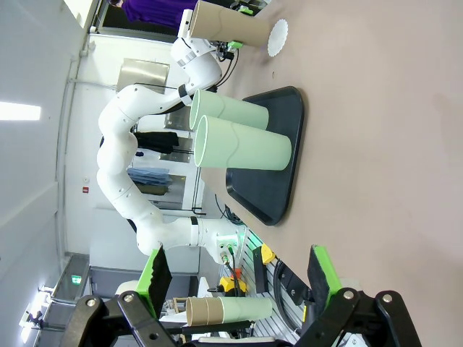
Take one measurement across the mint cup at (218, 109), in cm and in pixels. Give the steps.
True size ≈ 16.6 cm
Endpoints: (190, 109), (267, 109)
Apparent size = 267 − 190 = 77 px
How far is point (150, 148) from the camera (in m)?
3.916
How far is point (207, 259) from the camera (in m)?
4.308
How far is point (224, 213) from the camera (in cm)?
111.0
